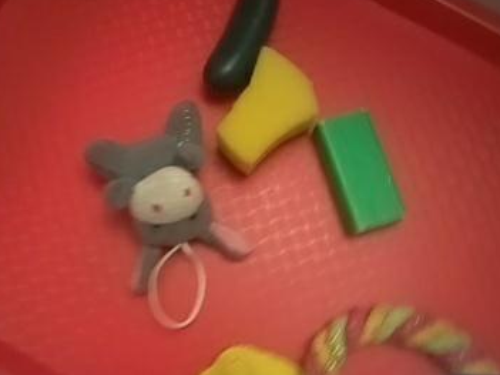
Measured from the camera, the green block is 0.240 m away.
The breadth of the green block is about 0.031 m.
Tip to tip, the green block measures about 0.060 m.
